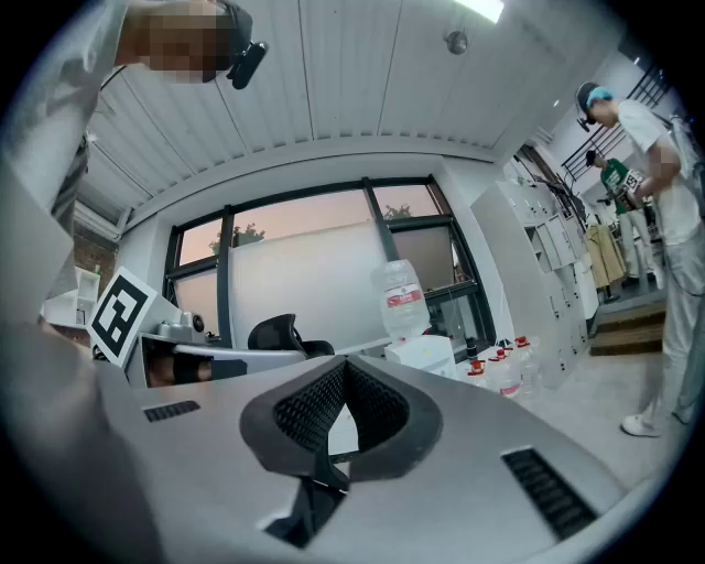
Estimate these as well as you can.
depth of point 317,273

156.9 centimeters

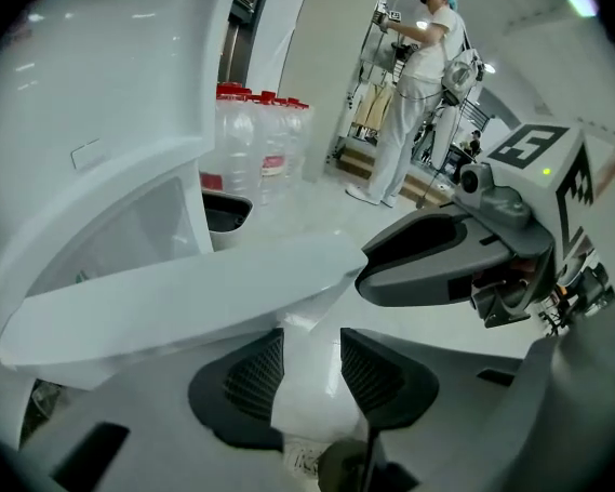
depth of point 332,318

48.5 centimeters

